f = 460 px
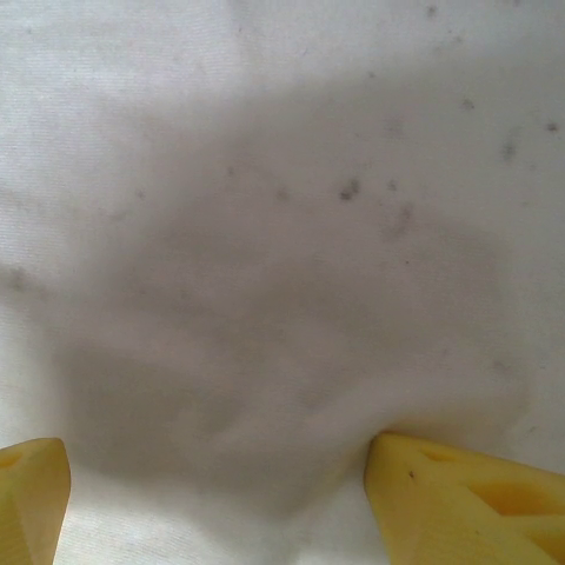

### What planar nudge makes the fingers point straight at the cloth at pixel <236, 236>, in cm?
Right: 0.3 cm; up: 4.0 cm.

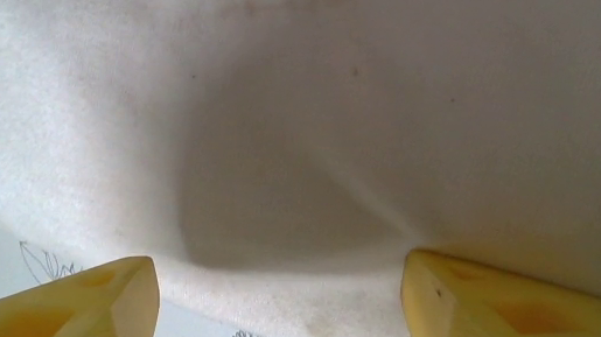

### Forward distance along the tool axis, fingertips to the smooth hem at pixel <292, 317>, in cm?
1.2 cm.

